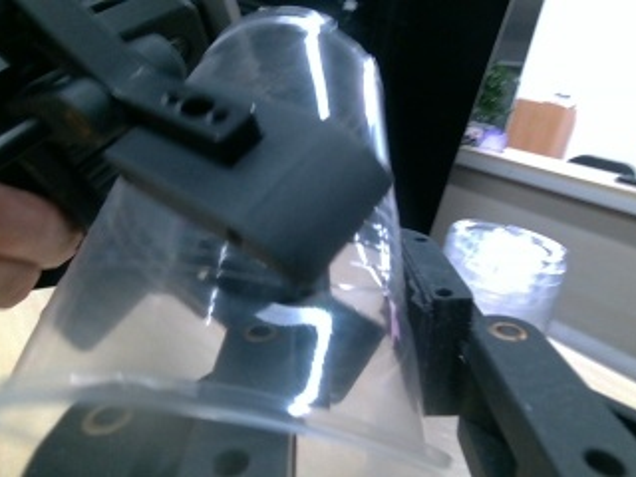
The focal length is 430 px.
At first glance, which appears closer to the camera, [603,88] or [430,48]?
[430,48]

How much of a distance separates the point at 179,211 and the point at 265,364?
27 mm

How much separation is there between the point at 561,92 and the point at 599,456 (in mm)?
2335

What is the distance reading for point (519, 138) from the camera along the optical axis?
6.848ft

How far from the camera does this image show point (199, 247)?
0.076m

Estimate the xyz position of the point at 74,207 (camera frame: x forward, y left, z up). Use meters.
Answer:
(0.129, 0.073, 0.009)

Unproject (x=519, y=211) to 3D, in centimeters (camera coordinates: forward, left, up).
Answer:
(150.5, -70.6, 9.4)

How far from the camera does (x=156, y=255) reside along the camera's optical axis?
0.077 metres

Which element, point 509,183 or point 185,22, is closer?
point 185,22

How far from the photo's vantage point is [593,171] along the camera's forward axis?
142.9 cm

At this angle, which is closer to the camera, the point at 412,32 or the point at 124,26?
the point at 124,26

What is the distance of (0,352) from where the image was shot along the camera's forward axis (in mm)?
336

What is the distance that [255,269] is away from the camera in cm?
7.6

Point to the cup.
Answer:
(283, 68)

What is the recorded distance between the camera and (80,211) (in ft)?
0.428

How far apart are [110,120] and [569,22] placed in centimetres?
238.7

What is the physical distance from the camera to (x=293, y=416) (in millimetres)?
56

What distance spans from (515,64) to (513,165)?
0.932 meters
